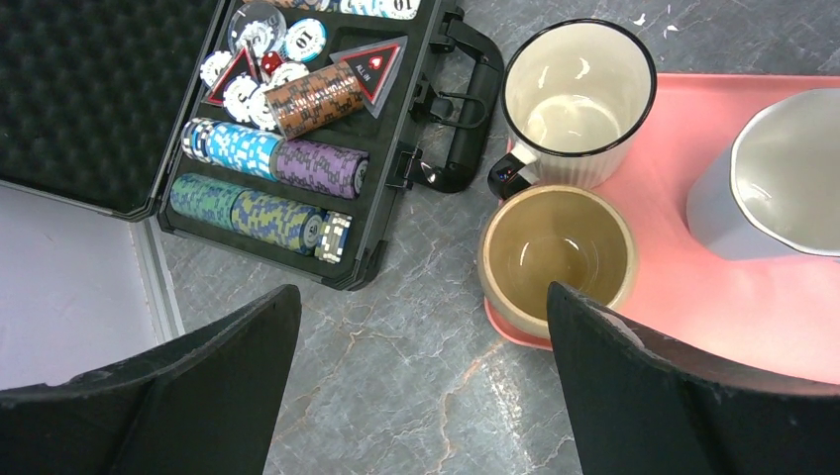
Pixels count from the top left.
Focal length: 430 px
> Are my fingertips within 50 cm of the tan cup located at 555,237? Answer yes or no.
Yes.
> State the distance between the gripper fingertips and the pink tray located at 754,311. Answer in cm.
27.2 cm.
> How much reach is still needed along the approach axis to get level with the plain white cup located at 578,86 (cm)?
21.3 cm.
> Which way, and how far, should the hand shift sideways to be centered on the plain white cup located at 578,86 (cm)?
Right by 11.9 cm.
